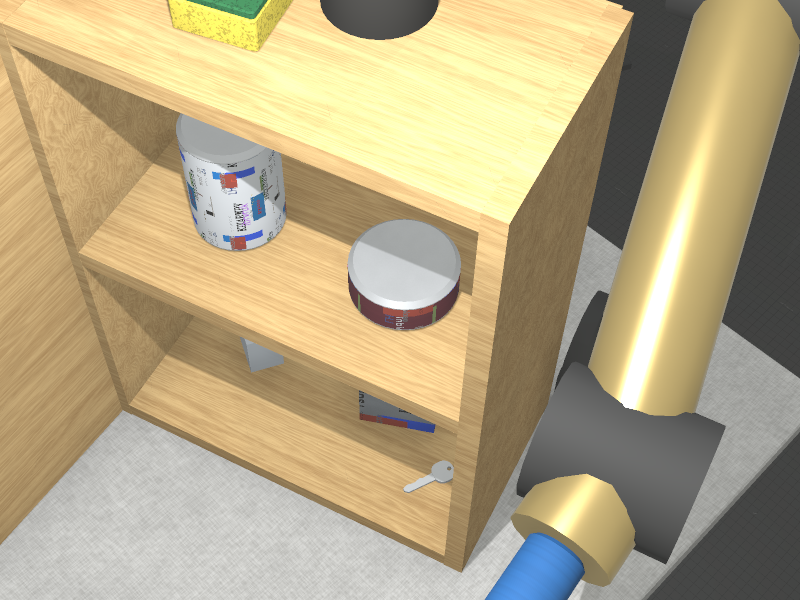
the key near (435, 475) range from camera: 1102 mm
estimated depth of the point at (621, 435): 723 mm
farther from camera (the point at (148, 380) vs the point at (275, 221)): the point at (148, 380)
the can near (231, 186) compared to the point at (778, 590), nearer: the can near (231, 186)
the key near (435, 475) ↔ the point at (778, 590) distance: 939 mm
the point at (784, 278) z distance from camera: 2159 mm
depth at the point at (97, 278): 996 mm
point-to-point distance the point at (621, 435)–the can near (231, 186): 344 mm
